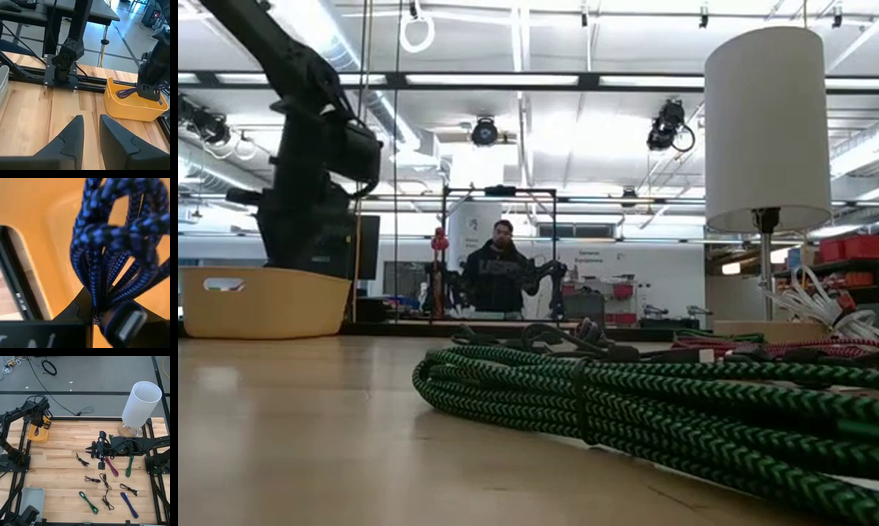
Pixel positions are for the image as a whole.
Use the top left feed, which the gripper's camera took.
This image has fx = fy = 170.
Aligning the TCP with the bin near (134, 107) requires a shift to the right.
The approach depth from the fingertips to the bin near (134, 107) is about 372mm.
